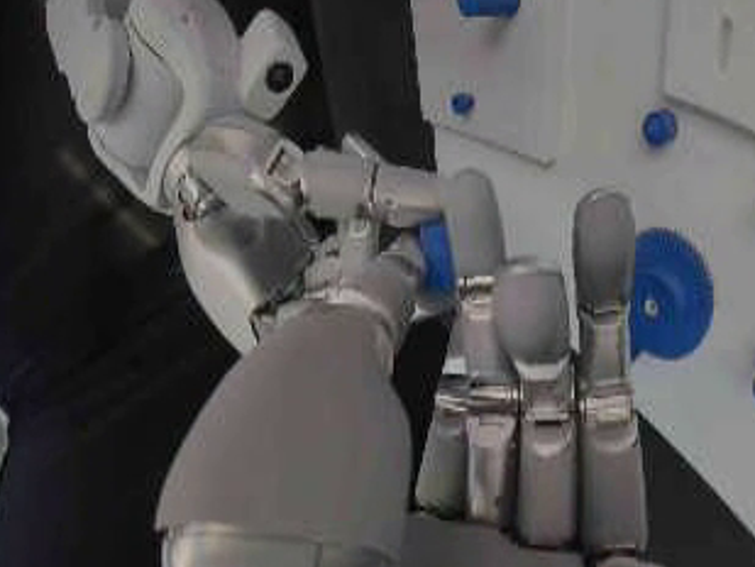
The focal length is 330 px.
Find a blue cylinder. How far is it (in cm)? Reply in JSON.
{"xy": [475, 1], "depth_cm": 13.7}
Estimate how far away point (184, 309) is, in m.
1.180
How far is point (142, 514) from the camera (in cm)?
61.2
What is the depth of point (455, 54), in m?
0.209
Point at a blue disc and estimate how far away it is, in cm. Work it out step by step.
Position in the image: (670, 311)
Endpoints: (671, 230), (671, 358)
Size in the image = 358 - 230 = 128 px
Actual size ≈ 5.3 cm
Depth = focal length * actual size / size in the image = 330 * 5.3 / 128 = 13.7 cm
